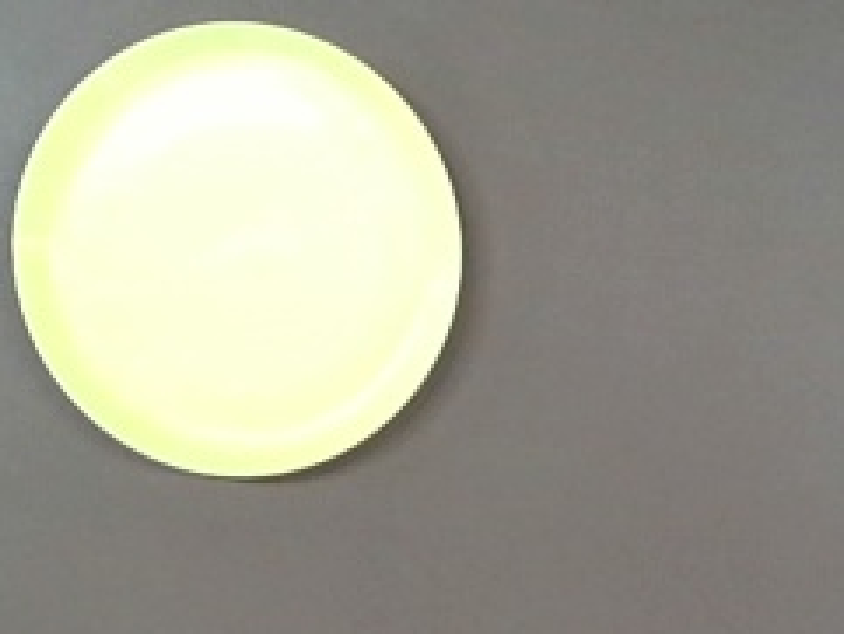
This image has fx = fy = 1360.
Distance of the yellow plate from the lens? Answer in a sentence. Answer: It's roughly 0.571 meters from the lens.
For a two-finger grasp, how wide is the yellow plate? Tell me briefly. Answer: Around 0.186 meters, I'd say.
